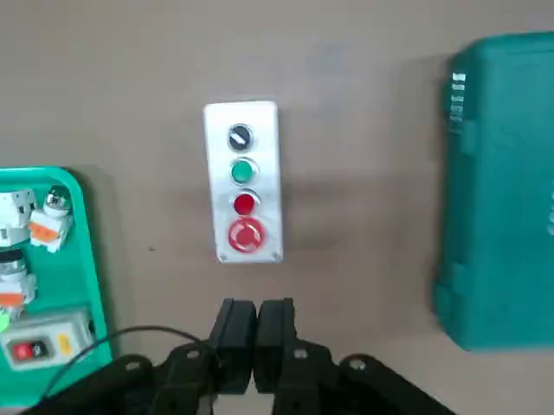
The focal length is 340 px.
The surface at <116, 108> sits 39.9 cm from the camera.
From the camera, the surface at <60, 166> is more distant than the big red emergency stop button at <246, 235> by 7.1 cm.
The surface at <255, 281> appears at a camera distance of 44.9 cm.
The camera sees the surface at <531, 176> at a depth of 33.9 cm.
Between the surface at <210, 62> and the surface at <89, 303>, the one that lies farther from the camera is the surface at <89, 303>.
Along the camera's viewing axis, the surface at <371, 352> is 47.4 cm out.
